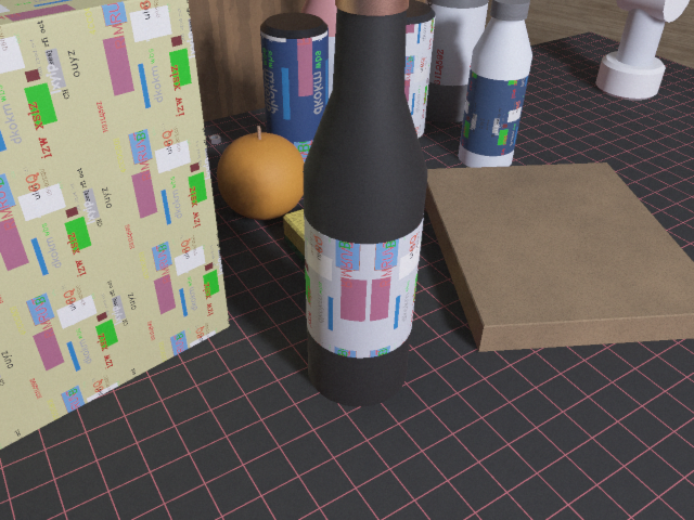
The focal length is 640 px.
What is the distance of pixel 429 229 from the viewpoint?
0.513 metres

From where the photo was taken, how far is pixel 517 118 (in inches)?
22.33

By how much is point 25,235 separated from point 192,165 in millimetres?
88

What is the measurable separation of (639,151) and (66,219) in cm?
53.3

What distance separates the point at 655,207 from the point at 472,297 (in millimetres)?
233

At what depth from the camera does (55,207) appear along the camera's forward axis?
29.8 cm

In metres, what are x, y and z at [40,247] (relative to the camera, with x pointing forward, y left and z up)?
(0.302, 0.144, 0.006)

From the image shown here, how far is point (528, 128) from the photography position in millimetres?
662

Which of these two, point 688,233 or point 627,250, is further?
point 688,233

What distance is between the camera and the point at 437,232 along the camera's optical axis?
1.635 feet

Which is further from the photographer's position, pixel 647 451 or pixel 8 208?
pixel 647 451

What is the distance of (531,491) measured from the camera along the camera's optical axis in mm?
327

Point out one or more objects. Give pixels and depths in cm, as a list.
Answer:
- can (295, 76): 49.9 cm
- bottle (363, 212): 28.8 cm
- box (558, 257): 44.8 cm

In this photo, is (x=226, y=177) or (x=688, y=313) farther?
(x=226, y=177)

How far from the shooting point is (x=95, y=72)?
0.281 metres

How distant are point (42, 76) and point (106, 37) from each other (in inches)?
1.25

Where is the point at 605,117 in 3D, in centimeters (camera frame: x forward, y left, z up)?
(68.6, -27.6, 15.2)

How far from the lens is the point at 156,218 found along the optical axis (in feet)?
1.113
